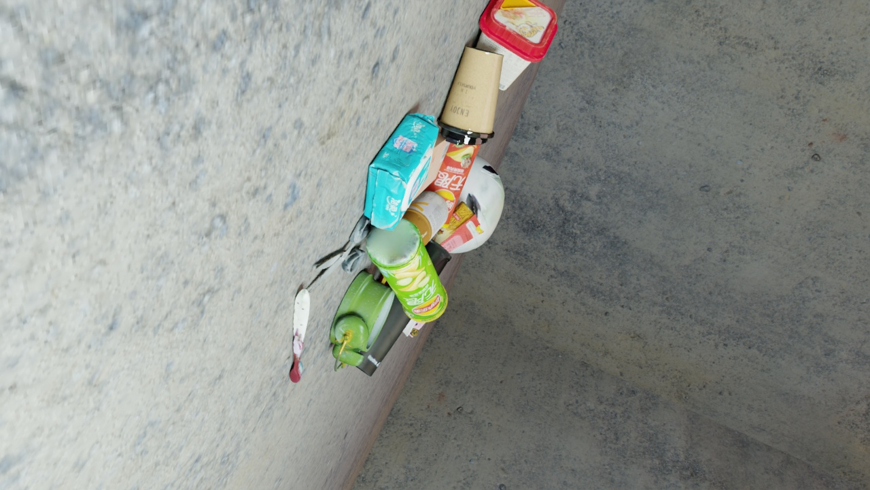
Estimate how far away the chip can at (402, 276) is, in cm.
86.5
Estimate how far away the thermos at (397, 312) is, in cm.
103.6
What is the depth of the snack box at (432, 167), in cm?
98.3
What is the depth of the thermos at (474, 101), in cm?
97.0
